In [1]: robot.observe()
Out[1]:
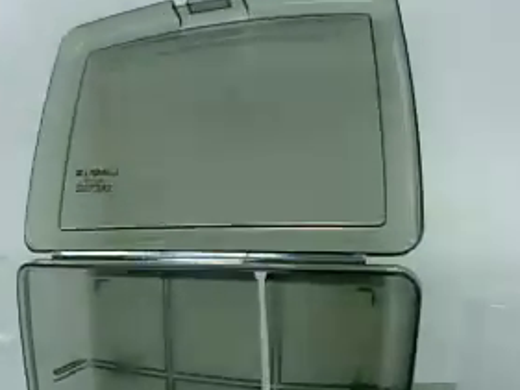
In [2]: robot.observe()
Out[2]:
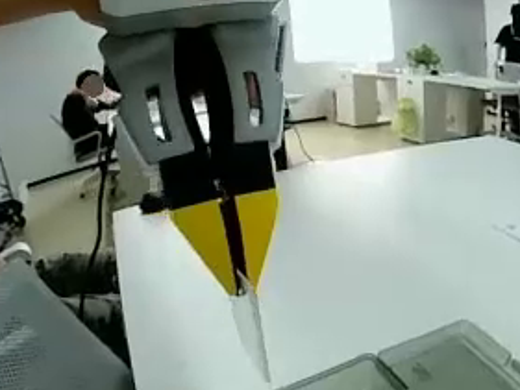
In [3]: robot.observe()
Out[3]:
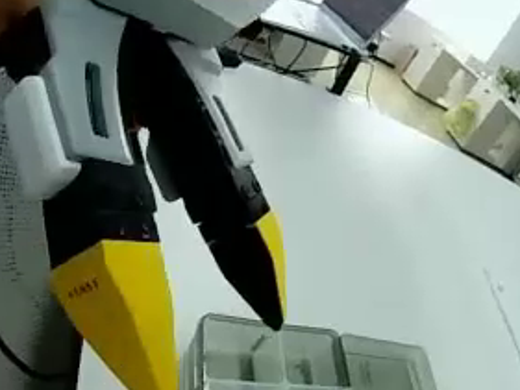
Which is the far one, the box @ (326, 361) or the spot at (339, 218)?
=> spot at (339, 218)
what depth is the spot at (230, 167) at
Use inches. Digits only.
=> 6
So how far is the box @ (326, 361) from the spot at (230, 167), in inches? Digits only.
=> 8
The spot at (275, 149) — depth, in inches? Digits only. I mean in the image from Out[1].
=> 6
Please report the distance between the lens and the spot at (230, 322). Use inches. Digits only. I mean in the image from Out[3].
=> 11
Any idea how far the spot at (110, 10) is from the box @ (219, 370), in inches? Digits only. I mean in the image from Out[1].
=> 8
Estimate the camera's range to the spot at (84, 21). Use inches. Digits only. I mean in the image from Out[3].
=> 4
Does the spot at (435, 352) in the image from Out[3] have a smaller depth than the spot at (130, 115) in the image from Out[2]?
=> no
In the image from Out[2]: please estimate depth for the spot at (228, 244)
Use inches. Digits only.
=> 7
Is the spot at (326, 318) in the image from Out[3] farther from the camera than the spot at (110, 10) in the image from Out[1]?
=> yes
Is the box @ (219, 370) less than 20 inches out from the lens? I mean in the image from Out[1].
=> yes
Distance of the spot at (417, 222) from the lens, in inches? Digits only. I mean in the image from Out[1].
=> 5
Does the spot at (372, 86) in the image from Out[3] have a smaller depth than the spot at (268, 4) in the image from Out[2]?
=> no
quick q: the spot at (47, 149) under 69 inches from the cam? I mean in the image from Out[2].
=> no
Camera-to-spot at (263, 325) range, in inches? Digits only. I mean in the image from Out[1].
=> 6
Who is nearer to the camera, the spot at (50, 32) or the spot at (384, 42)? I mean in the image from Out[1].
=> spot at (384, 42)
